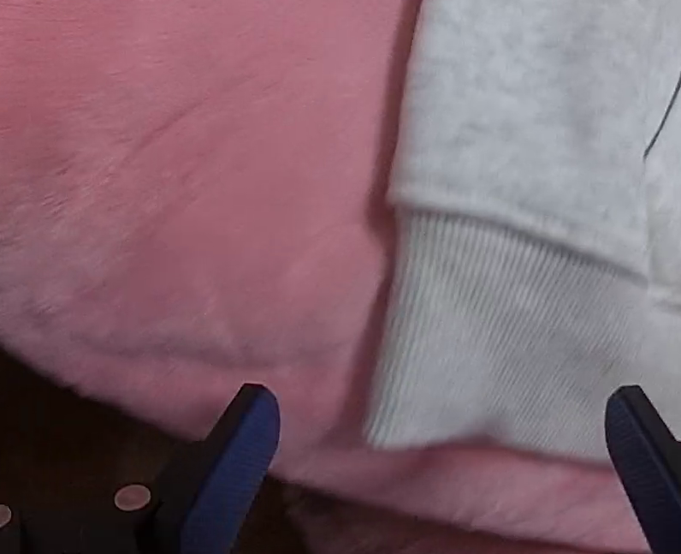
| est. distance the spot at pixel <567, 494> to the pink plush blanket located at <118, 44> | 0.238 m |
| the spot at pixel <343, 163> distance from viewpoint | 0.159 m |
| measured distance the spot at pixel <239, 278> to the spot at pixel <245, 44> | 0.072 m |
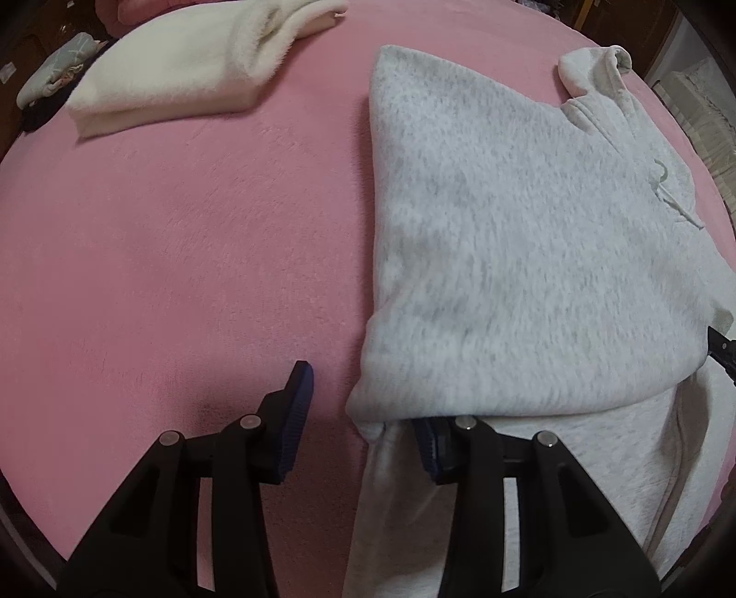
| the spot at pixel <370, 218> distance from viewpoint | 0.151 m |
